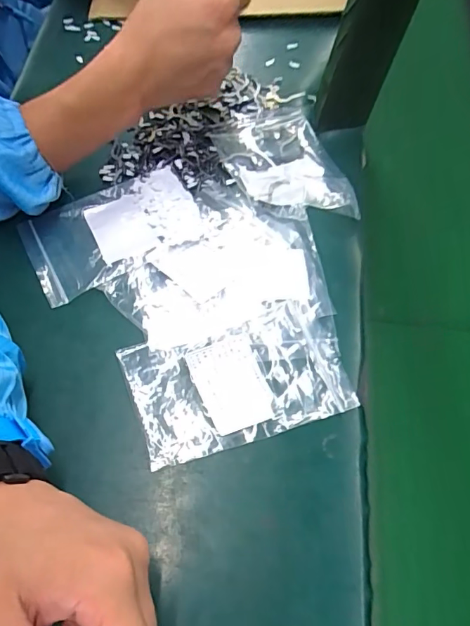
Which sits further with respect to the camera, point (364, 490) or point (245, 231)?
point (245, 231)

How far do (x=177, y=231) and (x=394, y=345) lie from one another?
202 millimetres

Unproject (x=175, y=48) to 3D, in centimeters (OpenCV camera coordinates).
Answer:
(-5.2, -19.4, 38.5)

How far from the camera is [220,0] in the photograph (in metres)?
0.374

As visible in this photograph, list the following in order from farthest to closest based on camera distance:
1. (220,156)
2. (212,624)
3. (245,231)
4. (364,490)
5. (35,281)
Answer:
(220,156) → (245,231) → (35,281) → (364,490) → (212,624)

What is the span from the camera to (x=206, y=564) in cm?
27.7

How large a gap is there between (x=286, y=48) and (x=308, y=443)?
43.6 centimetres

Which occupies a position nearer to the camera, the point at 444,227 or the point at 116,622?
the point at 116,622

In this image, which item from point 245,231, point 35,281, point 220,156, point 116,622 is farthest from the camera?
point 220,156

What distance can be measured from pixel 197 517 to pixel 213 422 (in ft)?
0.223

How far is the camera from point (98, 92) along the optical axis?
0.380 metres

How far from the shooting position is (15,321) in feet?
1.159

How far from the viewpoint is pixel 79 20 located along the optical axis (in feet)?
1.823

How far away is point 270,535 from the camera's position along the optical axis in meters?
0.289

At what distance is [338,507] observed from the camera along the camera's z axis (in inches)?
12.06

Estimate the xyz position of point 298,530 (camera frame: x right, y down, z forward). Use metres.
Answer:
(0.038, 0.143, 0.293)

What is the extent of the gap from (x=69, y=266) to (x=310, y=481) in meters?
0.256

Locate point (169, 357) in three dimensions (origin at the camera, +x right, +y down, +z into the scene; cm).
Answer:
(-5.3, 3.7, 34.8)

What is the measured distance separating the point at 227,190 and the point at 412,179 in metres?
0.220

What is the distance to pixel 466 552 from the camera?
1.313ft

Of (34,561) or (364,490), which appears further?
(364,490)

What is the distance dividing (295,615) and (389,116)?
0.429 metres

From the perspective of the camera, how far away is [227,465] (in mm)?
312
